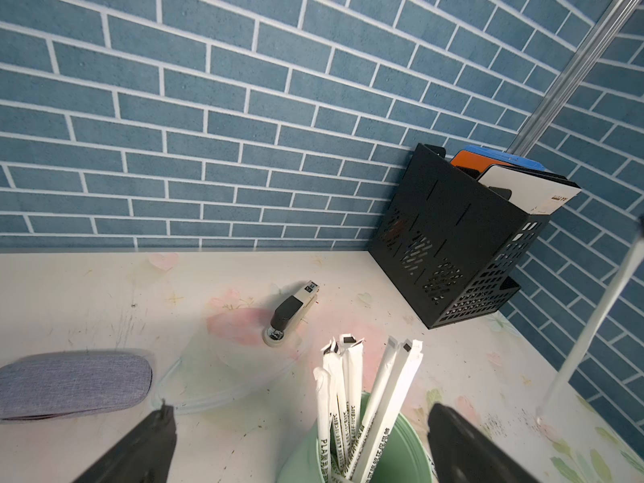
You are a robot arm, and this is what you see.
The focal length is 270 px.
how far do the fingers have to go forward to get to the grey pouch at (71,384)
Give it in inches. 6.1 inches
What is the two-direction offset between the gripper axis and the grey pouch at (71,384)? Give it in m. Left 0.262 meters / down 0.172 meters
